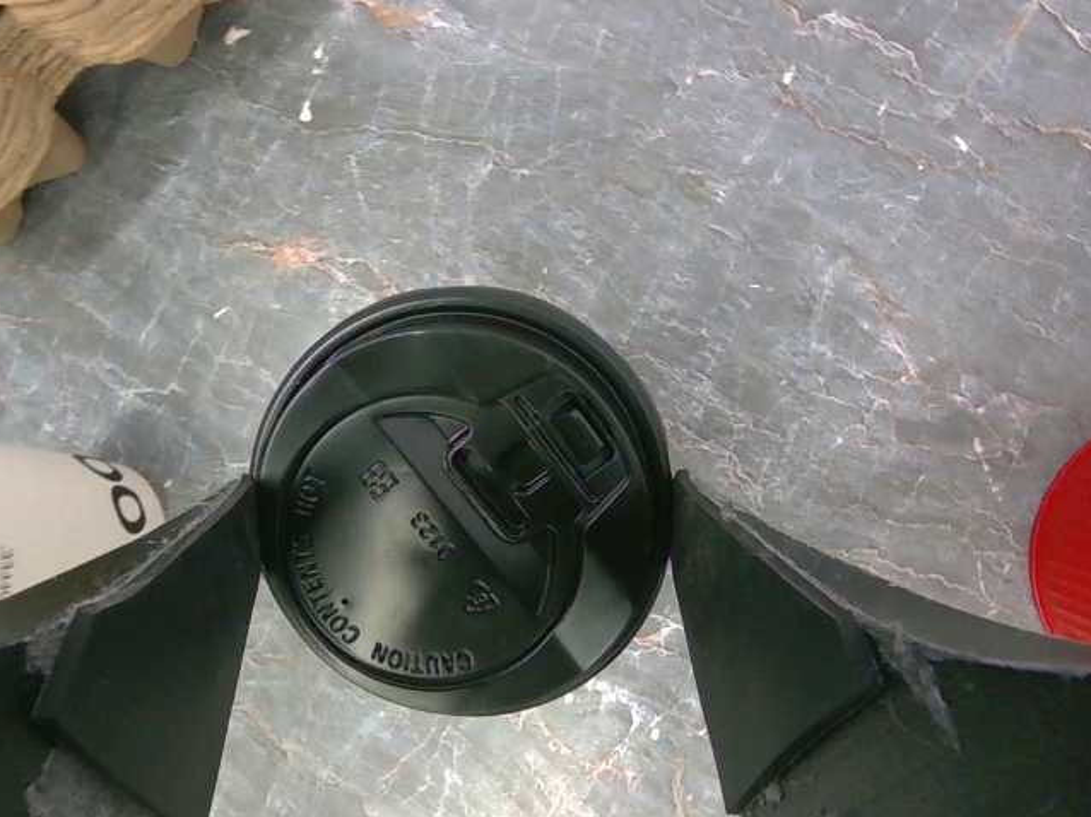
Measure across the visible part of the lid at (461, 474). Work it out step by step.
Real size ≈ 8.4 cm
Edge pixels: (461, 289), (461, 713)
Size in the image = 713 - 289 = 424 px
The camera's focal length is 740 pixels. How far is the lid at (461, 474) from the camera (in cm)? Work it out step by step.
Distance = focal length × real size / size in the image = 740 × 8.4 / 424 = 14.7 cm
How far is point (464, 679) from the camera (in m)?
0.14
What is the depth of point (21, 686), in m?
0.07
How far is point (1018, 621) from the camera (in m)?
0.23
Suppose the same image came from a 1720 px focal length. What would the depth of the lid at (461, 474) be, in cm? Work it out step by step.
Distance = focal length × real size / size in the image = 1720 × 8.4 / 424 = 34.1 cm
